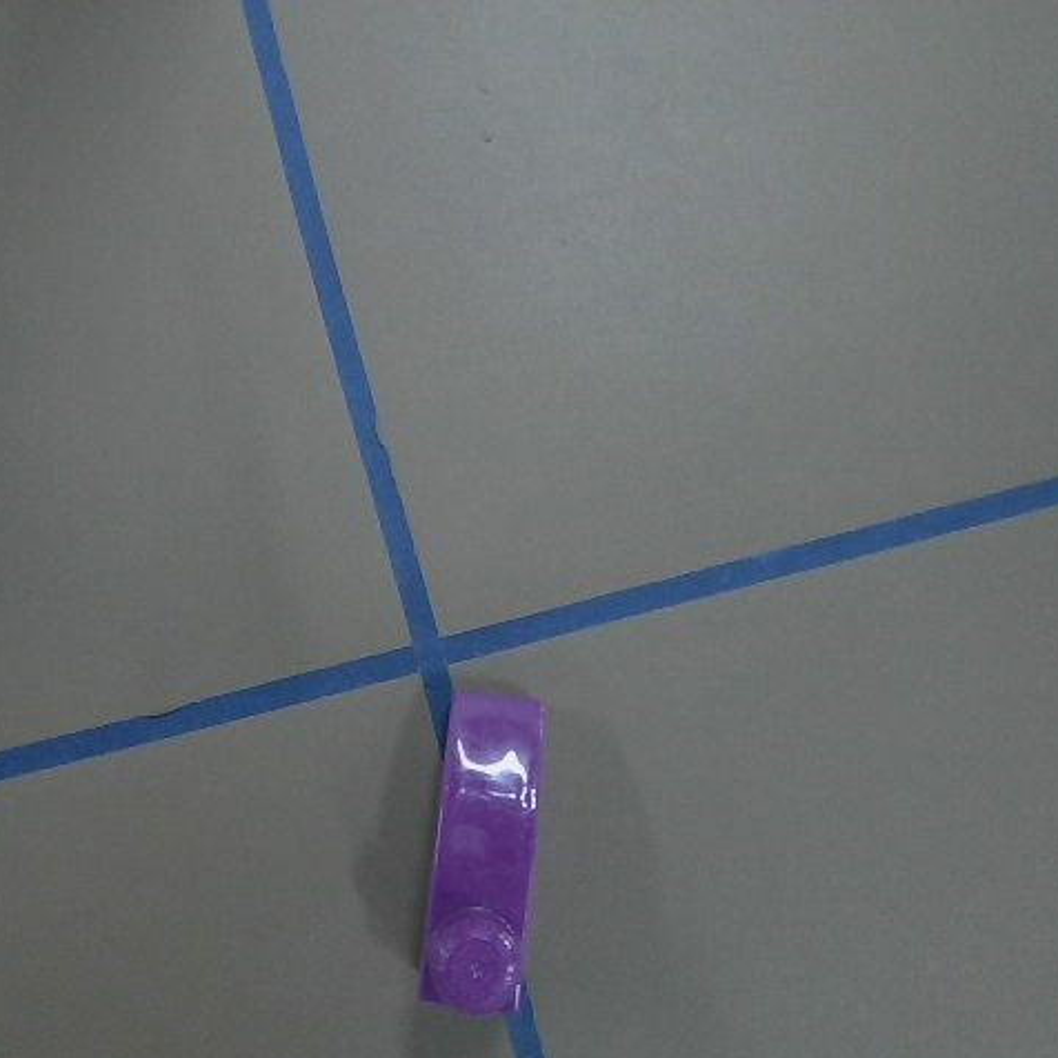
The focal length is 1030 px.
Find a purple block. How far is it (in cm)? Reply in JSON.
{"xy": [481, 883], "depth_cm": 31.6}
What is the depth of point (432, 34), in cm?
40.6
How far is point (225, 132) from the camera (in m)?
0.399
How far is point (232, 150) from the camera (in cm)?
39.8
